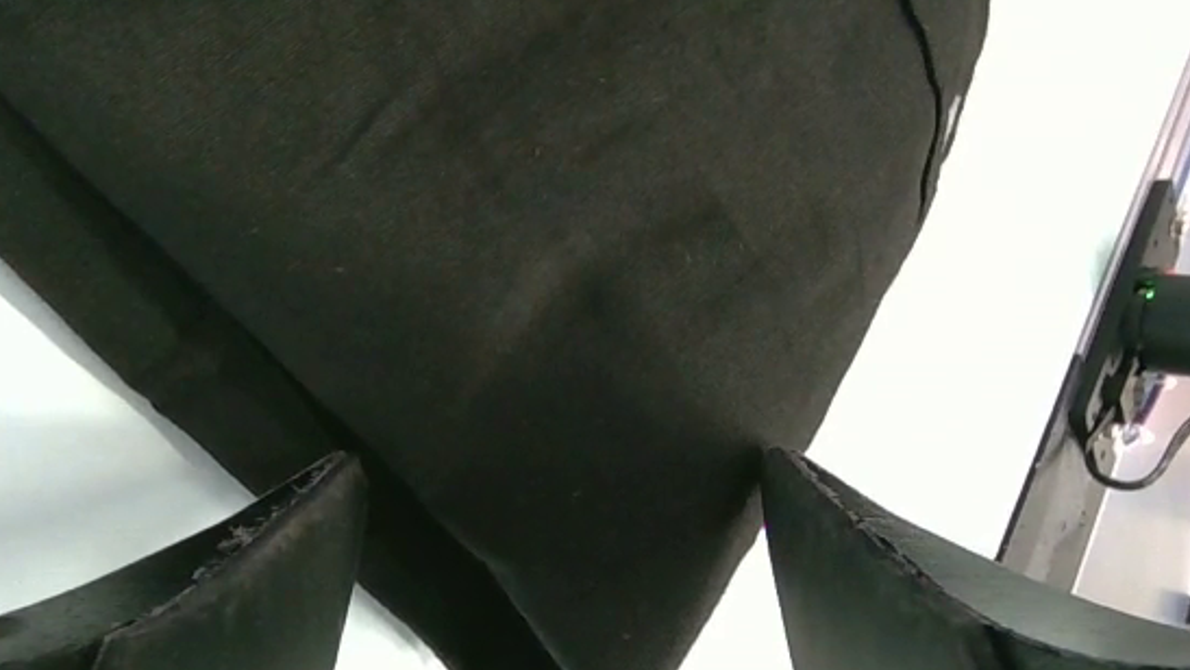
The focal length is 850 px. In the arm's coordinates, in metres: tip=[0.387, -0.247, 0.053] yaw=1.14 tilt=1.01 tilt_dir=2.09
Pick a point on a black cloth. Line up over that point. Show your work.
Black cloth: pixel (503, 168)
Where the gripper would land: (560, 471)
Error right in the picture ≈ -0.014 m
Error up in the picture ≈ 0.051 m
Picture right, in the arm's axes = (cos(yaw), sin(yaw)) = (cos(1.14), sin(1.14)) = (0.418, 0.909)
Picture up, in the arm's axes = (-sin(yaw), cos(yaw)) = (-0.909, 0.418)
Move = error right × picture right + error up × picture up = -0.014 × (0.418, 0.909) + 0.051 × (-0.909, 0.418) = (-0.052, 0.009) m
New position = tip + move = (0.387, -0.247) + (-0.052, 0.009) = (0.335, -0.238) m
Length of the move = √((-0.052)² + 0.009²) = 0.053 m
Lined up before moving (within 0.02 m)? 0.053 ≥ 0.02, so no
